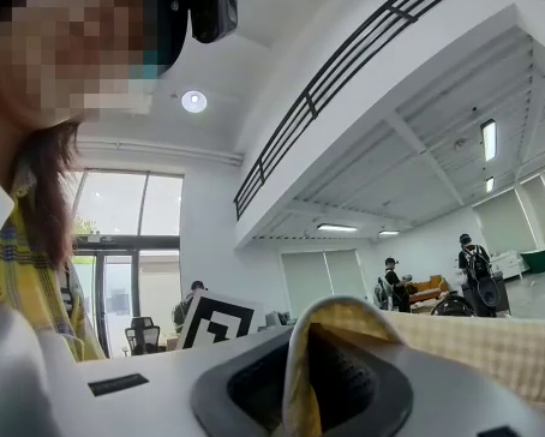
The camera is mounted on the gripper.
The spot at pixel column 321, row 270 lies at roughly 205.1 in from the camera.
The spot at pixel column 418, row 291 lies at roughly 174.7 in from the camera.
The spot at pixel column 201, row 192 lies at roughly 171.5 in from the camera.
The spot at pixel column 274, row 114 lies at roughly 131.1 in from the camera.
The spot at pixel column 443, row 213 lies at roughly 165.4 in from the camera.
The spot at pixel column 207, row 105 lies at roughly 151.7 in from the camera.
